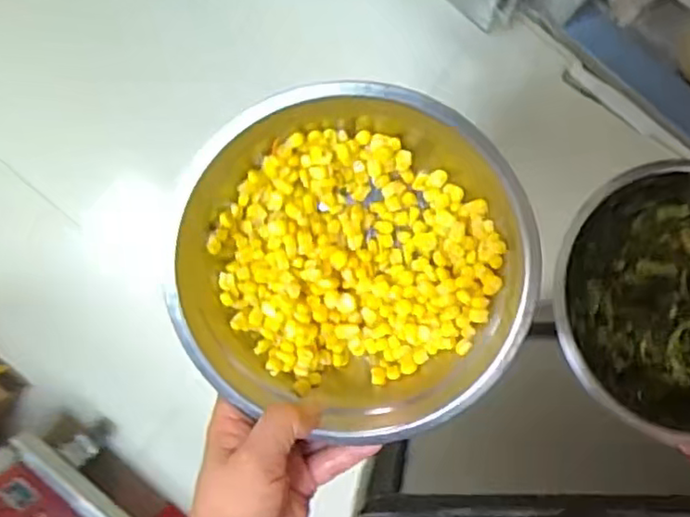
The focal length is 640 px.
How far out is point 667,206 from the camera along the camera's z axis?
1.388ft

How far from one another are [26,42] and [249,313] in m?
1.177

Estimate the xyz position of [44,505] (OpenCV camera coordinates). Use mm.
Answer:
(-520, 427, 1110)

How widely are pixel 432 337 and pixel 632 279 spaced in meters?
0.161

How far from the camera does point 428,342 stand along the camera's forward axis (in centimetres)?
36.4

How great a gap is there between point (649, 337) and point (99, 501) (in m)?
1.070

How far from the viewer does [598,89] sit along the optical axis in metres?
0.956

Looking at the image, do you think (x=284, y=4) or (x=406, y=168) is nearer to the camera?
(x=406, y=168)

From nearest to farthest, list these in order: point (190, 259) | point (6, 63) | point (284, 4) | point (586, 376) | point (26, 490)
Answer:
point (190, 259), point (586, 376), point (26, 490), point (6, 63), point (284, 4)

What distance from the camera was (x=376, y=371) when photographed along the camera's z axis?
37.6 cm

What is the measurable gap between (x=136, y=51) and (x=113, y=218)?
378 millimetres

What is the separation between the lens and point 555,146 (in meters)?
1.127

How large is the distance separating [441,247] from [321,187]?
7.5 centimetres

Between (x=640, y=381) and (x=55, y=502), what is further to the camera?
(x=55, y=502)

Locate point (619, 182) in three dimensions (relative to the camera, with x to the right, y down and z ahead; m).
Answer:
(0.186, -0.051, 0.435)

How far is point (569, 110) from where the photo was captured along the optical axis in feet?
3.648

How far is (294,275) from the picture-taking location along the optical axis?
36.0 centimetres

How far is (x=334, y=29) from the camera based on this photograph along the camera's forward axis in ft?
5.351

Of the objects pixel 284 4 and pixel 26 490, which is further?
pixel 284 4

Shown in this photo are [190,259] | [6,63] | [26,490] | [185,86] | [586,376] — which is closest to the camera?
[190,259]

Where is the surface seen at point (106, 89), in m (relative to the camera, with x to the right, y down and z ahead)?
(-0.509, -0.362, 1.380)

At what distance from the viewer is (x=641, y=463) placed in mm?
735

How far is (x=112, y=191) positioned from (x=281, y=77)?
0.523 meters
